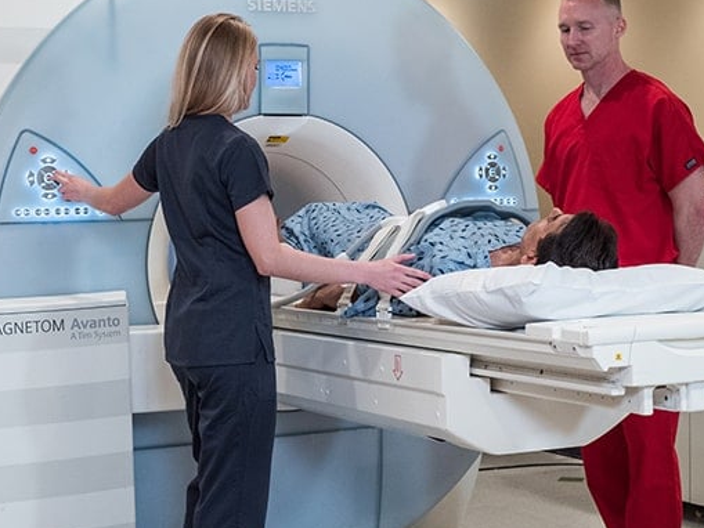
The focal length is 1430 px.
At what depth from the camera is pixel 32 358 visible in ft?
10.1

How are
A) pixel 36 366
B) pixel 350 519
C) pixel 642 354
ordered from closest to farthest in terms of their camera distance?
pixel 642 354 → pixel 36 366 → pixel 350 519

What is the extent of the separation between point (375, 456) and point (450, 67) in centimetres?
106

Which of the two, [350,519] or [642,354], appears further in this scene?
[350,519]

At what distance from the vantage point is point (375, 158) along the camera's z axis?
3729 millimetres

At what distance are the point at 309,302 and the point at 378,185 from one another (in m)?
0.55

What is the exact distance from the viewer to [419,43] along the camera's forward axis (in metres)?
3.82

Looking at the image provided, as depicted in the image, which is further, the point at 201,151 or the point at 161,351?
the point at 161,351

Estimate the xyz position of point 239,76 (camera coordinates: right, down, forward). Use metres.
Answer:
(-0.21, -0.36, 2.75)

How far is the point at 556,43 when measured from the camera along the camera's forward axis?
17.9 feet

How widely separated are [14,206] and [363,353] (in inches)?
38.9

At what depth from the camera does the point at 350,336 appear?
2.93m

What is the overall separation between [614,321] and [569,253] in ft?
1.23

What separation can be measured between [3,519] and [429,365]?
1.08 metres

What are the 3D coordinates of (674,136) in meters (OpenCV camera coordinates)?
(0.72, -0.29, 3.23)

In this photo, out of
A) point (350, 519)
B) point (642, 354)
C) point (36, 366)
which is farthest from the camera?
point (350, 519)

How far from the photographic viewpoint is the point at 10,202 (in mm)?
3302

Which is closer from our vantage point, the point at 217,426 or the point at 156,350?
the point at 217,426

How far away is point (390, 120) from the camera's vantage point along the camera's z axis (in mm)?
3748

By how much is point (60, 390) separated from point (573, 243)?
116cm

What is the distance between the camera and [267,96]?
3.54m

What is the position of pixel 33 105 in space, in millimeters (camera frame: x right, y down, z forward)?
(-738, -368, 3318)

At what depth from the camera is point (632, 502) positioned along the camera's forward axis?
3.18 metres
